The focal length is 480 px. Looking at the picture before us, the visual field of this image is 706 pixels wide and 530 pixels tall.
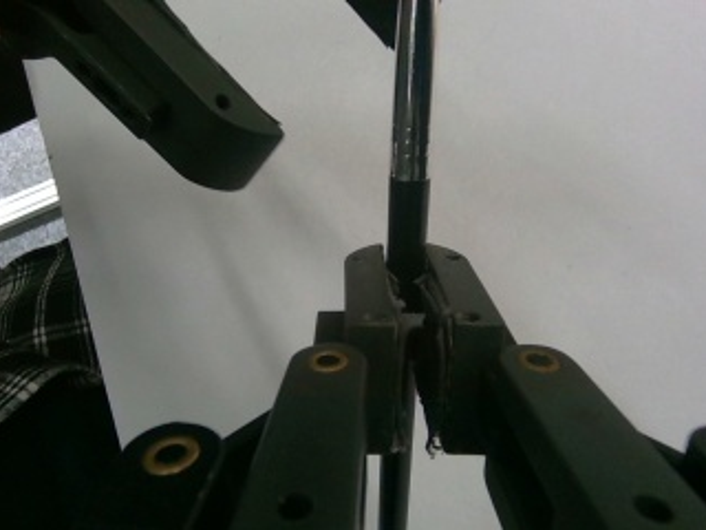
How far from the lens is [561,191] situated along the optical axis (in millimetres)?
240

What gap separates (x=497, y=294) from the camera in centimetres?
21.1

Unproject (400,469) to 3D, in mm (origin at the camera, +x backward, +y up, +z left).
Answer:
(-105, -45, -11)

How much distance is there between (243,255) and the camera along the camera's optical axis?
0.766ft

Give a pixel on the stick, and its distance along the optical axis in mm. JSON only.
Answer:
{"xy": [411, 133], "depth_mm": 90}

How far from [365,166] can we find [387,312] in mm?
188

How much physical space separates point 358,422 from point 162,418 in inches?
6.25

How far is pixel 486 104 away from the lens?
0.28 meters

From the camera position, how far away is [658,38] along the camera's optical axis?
0.984 ft

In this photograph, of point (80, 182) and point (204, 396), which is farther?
point (80, 182)

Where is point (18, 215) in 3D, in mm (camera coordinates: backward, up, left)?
(-1164, 121, 812)

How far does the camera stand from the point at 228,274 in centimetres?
22.8

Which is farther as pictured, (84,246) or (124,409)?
(84,246)

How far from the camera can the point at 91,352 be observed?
0.30 m

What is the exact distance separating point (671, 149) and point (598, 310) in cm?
11.2

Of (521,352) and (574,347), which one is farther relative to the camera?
(574,347)

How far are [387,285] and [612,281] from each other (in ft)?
0.53

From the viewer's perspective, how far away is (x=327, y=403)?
0.209 ft
